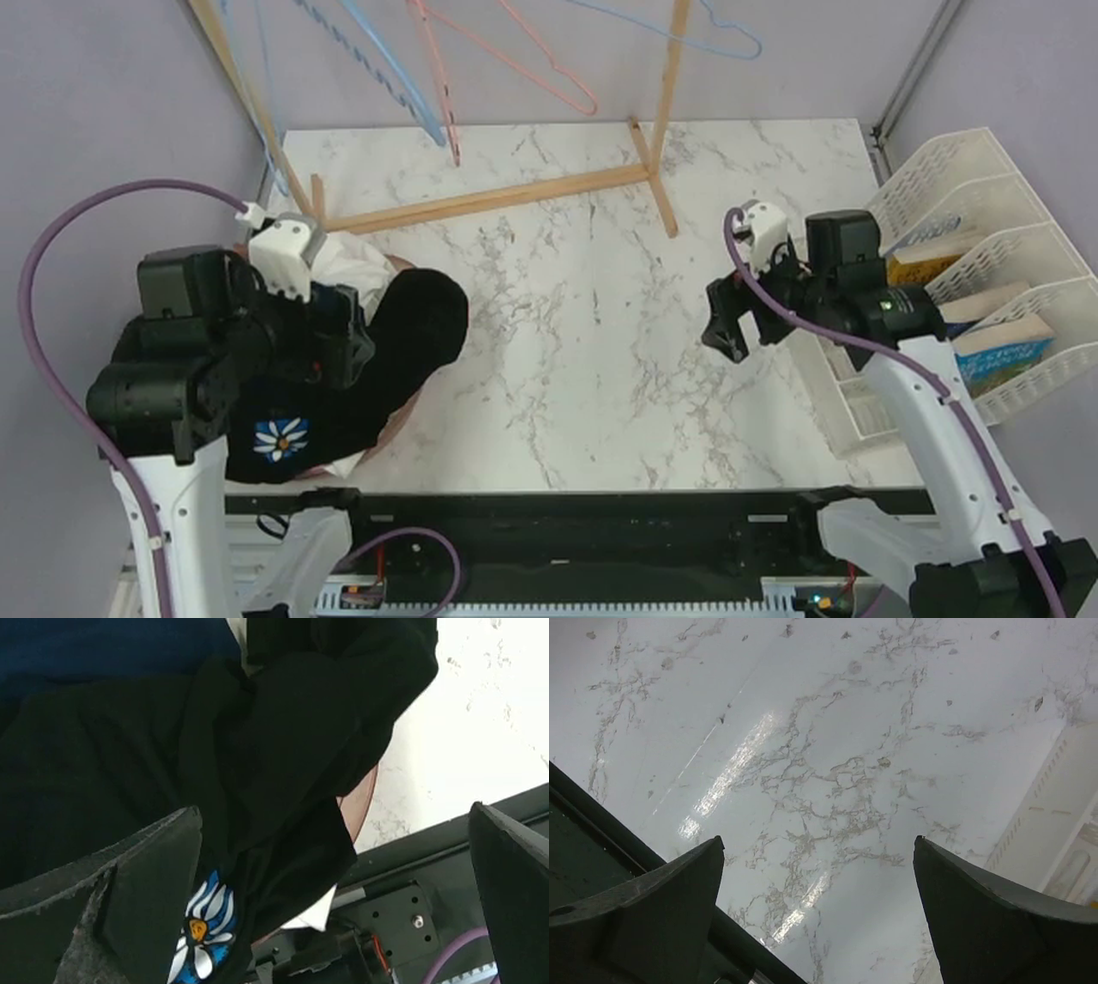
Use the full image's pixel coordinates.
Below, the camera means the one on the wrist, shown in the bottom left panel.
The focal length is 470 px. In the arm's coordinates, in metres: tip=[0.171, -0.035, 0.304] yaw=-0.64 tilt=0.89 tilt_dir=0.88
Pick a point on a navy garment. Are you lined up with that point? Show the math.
Navy garment: pixel (69, 629)
Spot straight below the gripper: (323, 785)
Gap right in the image ≈ -0.126 m
Gap up in the image ≈ 0.082 m
Image right, in the arm's axes = (cos(yaw), sin(yaw)) = (cos(-0.64), sin(-0.64)) = (0.802, -0.597)
Image up, in the arm's axes = (-sin(yaw), cos(yaw)) = (0.597, 0.802)
Move = gap right * image right + gap up * image up = -0.126 * (0.802, -0.597) + 0.082 * (0.597, 0.802) = (-0.052, 0.141) m
Target = tip + move = (0.171, -0.035) + (-0.052, 0.141) = (0.119, 0.106) m
Length of the move = sqrt((-0.052)^2 + 0.141^2) = 0.150 m
Lined up (within 0.02 m)? 0.150 >= 0.02, so no
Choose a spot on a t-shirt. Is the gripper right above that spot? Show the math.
T-shirt: pixel (331, 647)
Spot straight below the gripper: (323, 785)
Gap right in the image ≈ 0.005 m
Gap up in the image ≈ 0.082 m
Image right, in the arm's axes = (cos(yaw), sin(yaw)) = (cos(-0.64), sin(-0.64)) = (0.802, -0.597)
Image up, in the arm's axes = (-sin(yaw), cos(yaw)) = (0.597, 0.802)
Move = gap right * image right + gap up * image up = 0.005 * (0.802, -0.597) + 0.082 * (0.597, 0.802) = (0.053, 0.063) m
Target = tip + move = (0.171, -0.035) + (0.053, 0.063) = (0.224, 0.028) m
Length of the move = sqrt(0.053^2 + 0.063^2) = 0.082 m
Lined up (within 0.02 m)? 0.082 >= 0.02, so no
